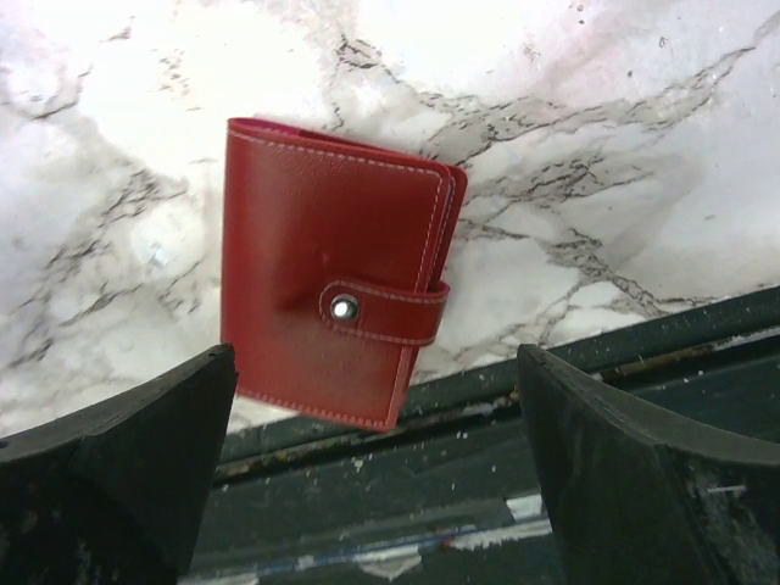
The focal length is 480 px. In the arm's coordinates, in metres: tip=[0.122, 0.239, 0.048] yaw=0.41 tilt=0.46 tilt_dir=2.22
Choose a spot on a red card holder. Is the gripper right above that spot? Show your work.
Red card holder: at (339, 226)
Where the gripper would land: (383, 329)
Gap right in the picture ~ -0.013 m
Gap up in the picture ~ 0.037 m
Picture right, in the arm's axes = (cos(yaw), sin(yaw)) = (cos(0.41), sin(0.41)) = (0.917, 0.399)
Picture up, in the arm's axes = (-sin(yaw), cos(yaw)) = (-0.399, 0.917)
Move = gap right * picture right + gap up * picture up = -0.013 * (0.917, 0.399) + 0.037 * (-0.399, 0.917) = (-0.027, 0.029) m
New position = tip + move = (0.122, 0.239) + (-0.027, 0.029) = (0.095, 0.268) m
Length of the move = sqrt((-0.027)**2 + 0.029**2) = 0.040 m
Lined up (within 0.02 m)? 0.040 >= 0.02, so no
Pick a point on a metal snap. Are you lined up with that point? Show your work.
Metal snap: at (345, 307)
Where the gripper would land: (383, 329)
Gap right in the picture ~ -0.013 m
Gap up in the picture ~ 0.009 m
Picture right, in the arm's axes = (cos(yaw), sin(yaw)) = (cos(0.41), sin(0.41)) = (0.917, 0.399)
Picture up, in the arm's axes = (-sin(yaw), cos(yaw)) = (-0.399, 0.917)
Move = gap right * picture right + gap up * picture up = -0.013 * (0.917, 0.399) + 0.009 * (-0.399, 0.917) = (-0.016, 0.003) m
New position = tip + move = (0.122, 0.239) + (-0.016, 0.003) = (0.106, 0.242) m
Length of the move = sqrt((-0.016)**2 + 0.003**2) = 0.016 m
Lined up (within 0.02 m)? 0.016 < 0.02, so yes
